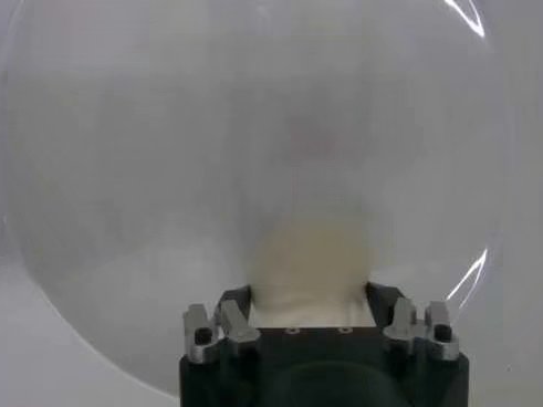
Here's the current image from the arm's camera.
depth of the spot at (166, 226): 22.6 centimeters.
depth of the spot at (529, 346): 28.9 centimeters.
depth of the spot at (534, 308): 28.8 centimeters.
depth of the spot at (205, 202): 22.9 centimeters.
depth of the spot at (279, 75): 23.0 centimeters.
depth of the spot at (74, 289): 21.4 centimeters.
